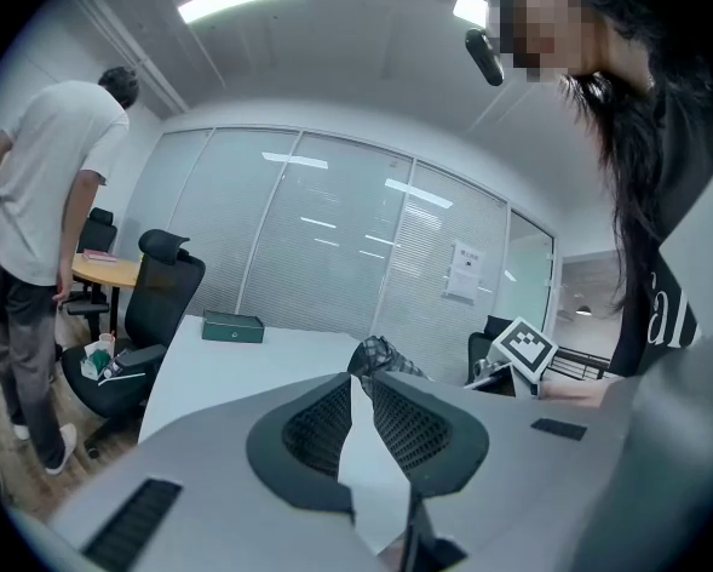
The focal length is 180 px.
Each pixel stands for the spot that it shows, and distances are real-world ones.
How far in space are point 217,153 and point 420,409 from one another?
225.1 centimetres

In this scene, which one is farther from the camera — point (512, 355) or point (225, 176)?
point (225, 176)

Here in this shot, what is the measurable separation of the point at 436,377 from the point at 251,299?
1.630 metres

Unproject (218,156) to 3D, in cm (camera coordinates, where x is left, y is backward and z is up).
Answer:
(131.1, -126.7, 122.3)

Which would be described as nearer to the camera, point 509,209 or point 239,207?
point 239,207

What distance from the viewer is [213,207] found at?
4.155 ft

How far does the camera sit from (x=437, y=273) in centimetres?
139.6

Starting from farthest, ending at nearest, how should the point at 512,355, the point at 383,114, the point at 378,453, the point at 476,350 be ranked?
the point at 383,114 > the point at 476,350 > the point at 378,453 > the point at 512,355

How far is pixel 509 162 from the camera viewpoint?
4.861 feet

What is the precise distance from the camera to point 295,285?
1.318 meters

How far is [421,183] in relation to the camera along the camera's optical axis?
4.581 feet

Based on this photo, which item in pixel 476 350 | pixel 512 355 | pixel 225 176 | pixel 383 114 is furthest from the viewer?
pixel 383 114

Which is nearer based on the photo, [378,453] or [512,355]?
[512,355]

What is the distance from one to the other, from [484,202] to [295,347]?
1949 mm

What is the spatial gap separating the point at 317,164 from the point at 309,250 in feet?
2.452

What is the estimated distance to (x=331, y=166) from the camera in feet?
4.411

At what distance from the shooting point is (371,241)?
1361mm

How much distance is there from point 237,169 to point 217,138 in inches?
22.48

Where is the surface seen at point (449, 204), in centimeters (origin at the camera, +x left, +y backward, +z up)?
(-81.2, -141.2, 71.2)

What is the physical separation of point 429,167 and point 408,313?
1295mm

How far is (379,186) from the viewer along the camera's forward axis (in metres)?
1.372

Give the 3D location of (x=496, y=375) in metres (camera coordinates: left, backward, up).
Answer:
(-0.157, -0.163, -0.100)

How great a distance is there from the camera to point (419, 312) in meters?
1.383
